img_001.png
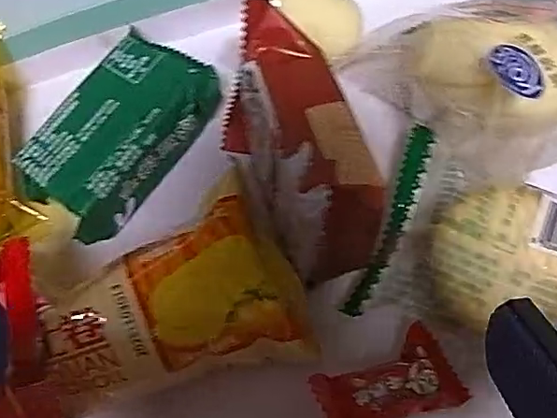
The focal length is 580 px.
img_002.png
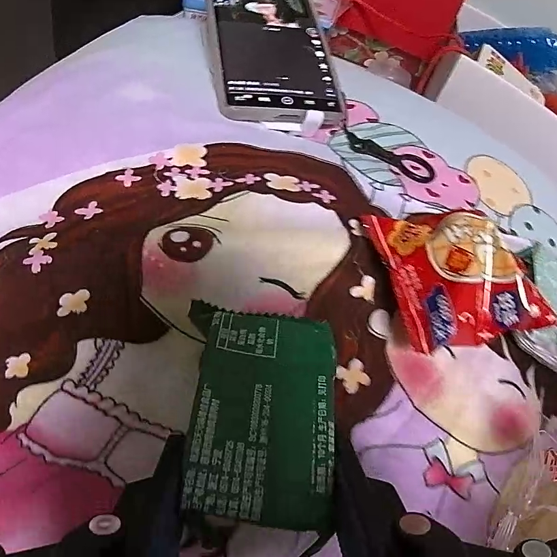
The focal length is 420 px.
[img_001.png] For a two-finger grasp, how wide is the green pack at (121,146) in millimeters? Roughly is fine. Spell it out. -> Forty-eight millimetres
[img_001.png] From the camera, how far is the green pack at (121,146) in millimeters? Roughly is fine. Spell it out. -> One hundred ninety-seven millimetres
